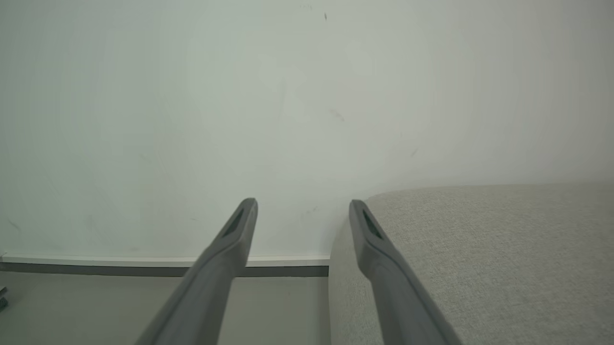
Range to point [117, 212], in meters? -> 0.581
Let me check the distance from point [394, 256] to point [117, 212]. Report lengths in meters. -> 0.712
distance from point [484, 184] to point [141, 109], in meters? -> 0.751
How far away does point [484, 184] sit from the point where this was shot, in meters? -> 0.516
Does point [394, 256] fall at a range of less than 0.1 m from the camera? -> Yes.
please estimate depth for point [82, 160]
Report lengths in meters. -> 0.514
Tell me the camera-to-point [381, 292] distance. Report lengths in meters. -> 0.074
